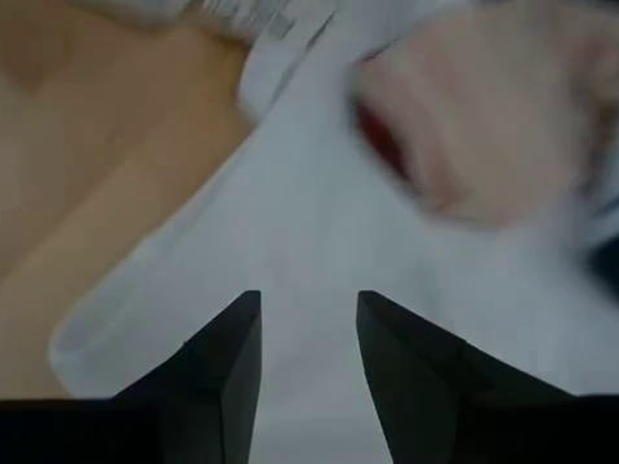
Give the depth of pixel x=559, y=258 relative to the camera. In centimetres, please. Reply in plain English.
The camera is separated from pixel x=559, y=258 by 15.3 centimetres.
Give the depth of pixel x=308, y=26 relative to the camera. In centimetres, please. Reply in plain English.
The camera is separated from pixel x=308, y=26 by 15.3 centimetres.
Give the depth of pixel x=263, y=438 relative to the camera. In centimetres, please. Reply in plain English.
The camera is separated from pixel x=263, y=438 by 12.6 centimetres.
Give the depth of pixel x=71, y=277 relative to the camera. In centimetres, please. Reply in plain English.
The camera is separated from pixel x=71, y=277 by 12.8 centimetres.
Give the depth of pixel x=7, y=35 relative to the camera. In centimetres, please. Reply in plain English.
The camera is separated from pixel x=7, y=35 by 13.7 centimetres.
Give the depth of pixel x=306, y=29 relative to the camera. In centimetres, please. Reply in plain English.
The camera is separated from pixel x=306, y=29 by 15.2 centimetres.
